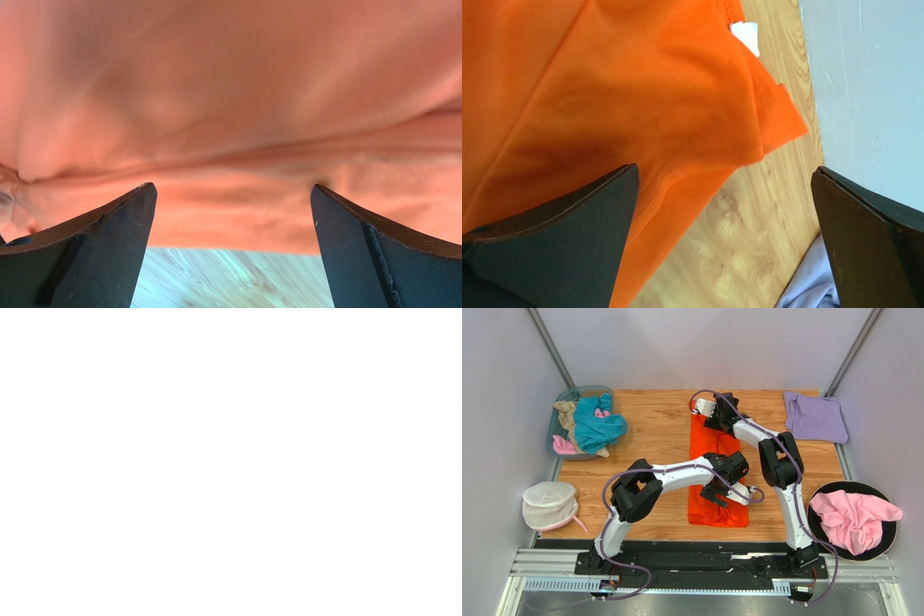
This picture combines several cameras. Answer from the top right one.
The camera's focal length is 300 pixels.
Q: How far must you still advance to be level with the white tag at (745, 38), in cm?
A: 10.2 cm
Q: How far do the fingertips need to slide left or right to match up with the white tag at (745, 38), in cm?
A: Right by 1.4 cm
